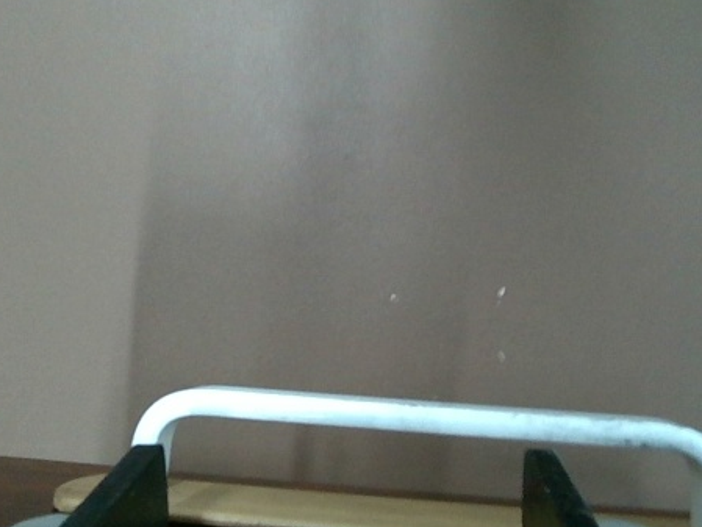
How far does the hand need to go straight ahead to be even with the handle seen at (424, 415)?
21 mm
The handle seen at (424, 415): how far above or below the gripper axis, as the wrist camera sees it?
Up: 11 mm
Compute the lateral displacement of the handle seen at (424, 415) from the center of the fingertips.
Right: 23 mm
